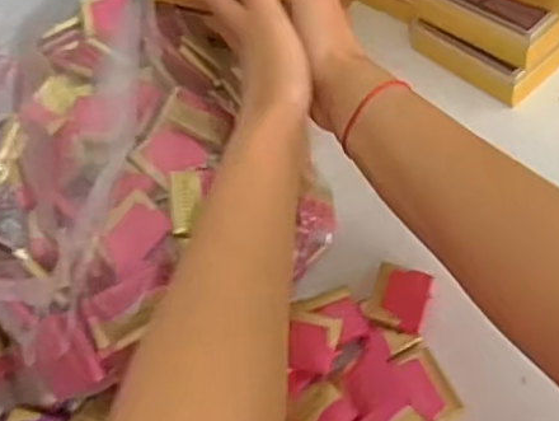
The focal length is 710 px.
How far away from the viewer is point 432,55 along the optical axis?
51.2cm

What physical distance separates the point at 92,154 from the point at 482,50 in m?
0.267

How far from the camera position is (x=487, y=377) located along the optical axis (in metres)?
0.382

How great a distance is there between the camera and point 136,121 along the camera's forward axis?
0.439m

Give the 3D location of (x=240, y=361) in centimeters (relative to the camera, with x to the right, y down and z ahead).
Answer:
(-1.5, 6.2, 30.7)

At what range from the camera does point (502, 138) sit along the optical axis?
470 millimetres

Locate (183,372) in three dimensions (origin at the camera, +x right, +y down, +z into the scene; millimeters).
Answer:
(-36, 62, 292)

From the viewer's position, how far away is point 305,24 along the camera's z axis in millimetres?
407

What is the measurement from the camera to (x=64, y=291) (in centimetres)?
39.8

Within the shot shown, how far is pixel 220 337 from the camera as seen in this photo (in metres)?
0.308

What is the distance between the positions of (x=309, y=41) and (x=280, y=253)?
13.0 cm

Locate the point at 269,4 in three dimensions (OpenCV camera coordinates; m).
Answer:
(-0.005, -0.120, 0.402)

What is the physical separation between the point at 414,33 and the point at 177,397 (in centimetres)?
34.1

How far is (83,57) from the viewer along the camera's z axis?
18.95 inches

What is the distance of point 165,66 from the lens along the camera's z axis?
1.598 feet

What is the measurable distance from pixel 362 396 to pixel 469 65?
0.244 meters
